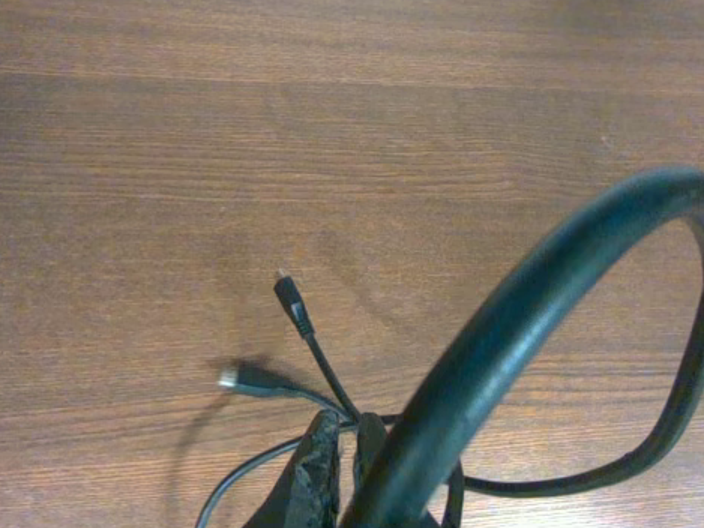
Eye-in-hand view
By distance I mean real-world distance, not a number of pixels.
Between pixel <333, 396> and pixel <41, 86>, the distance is 12.6 in.
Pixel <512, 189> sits 15.8 in from the camera.
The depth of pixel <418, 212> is 15.1 in.
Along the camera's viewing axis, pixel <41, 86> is 14.5 in out.
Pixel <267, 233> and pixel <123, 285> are 4.2 in apart.
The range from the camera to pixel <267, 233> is 14.3 in.
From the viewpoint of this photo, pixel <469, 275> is 14.8 in away.
